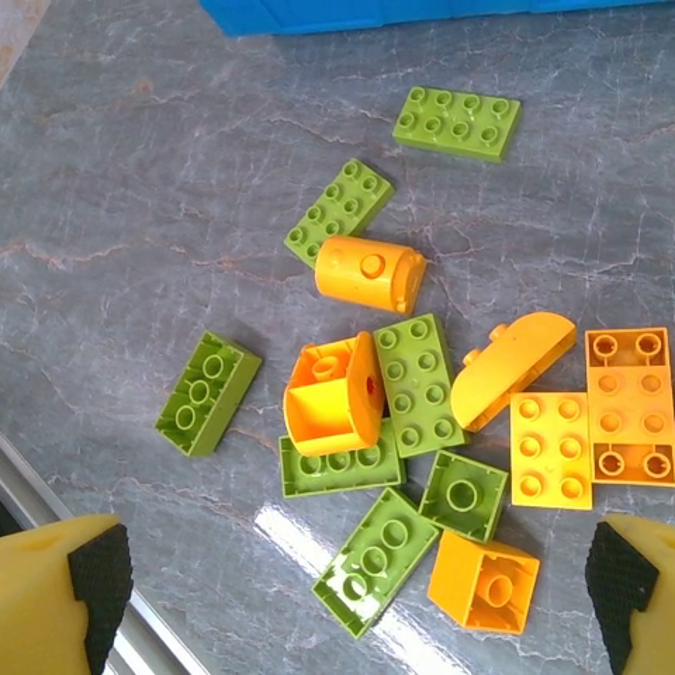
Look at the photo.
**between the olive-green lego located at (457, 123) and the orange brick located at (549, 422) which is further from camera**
The olive-green lego

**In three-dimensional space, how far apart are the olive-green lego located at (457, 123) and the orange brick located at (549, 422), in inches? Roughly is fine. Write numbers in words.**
Six inches

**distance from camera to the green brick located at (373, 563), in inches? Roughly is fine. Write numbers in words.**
Ten inches

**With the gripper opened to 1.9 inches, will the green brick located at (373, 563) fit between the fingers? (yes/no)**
Yes

